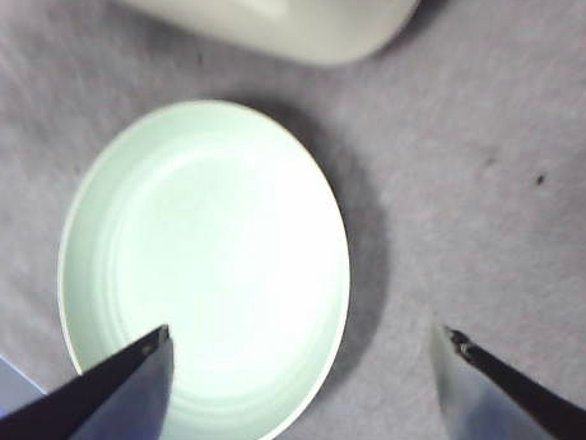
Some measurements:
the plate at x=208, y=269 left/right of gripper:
Left
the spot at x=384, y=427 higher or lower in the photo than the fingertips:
Lower
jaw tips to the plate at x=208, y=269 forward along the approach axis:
20.0 centimeters
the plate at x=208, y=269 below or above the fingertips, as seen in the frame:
Above
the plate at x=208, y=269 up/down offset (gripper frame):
7.6 centimeters down
